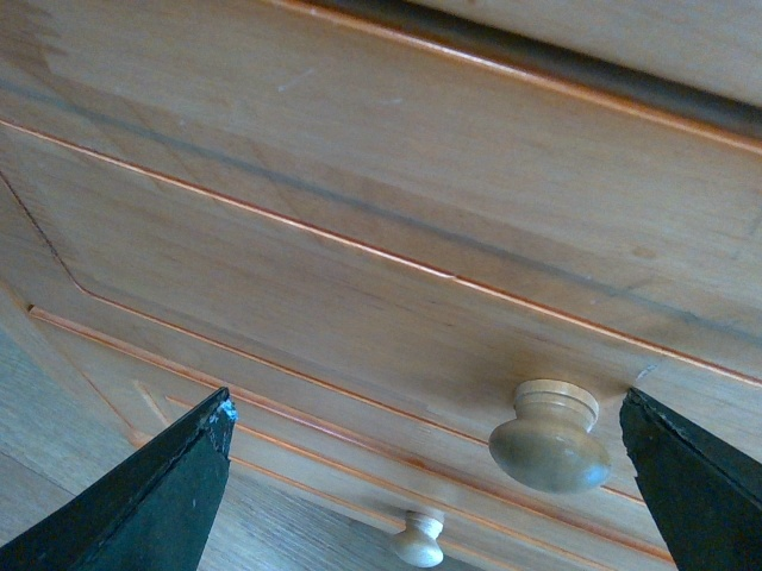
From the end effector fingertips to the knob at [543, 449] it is 2.7 centimetres.
